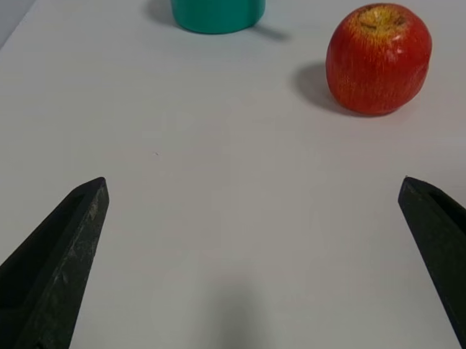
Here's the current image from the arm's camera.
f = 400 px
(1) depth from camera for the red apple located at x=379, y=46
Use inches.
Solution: 11.1 inches, roughly.
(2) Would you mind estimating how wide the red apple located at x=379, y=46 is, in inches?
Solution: Roughly 2.9 inches.
